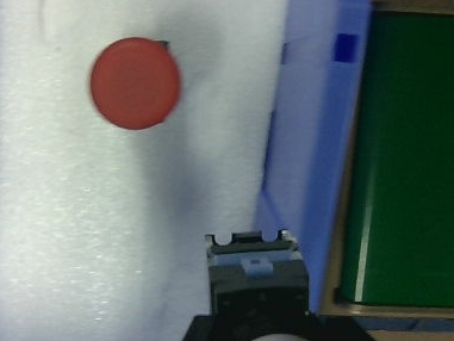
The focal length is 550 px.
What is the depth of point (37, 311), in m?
0.323
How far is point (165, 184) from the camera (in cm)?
31.7
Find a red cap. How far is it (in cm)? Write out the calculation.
Position in the image: (136, 74)
Edges: (135, 37), (135, 129)
Span in the image = 129 - 37 = 92 px
True span: about 4.3 cm
Distance from the camera = focal length * true span / span in the image = 550 * 4.3 / 92 = 25.7 cm
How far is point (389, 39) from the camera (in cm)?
27.9
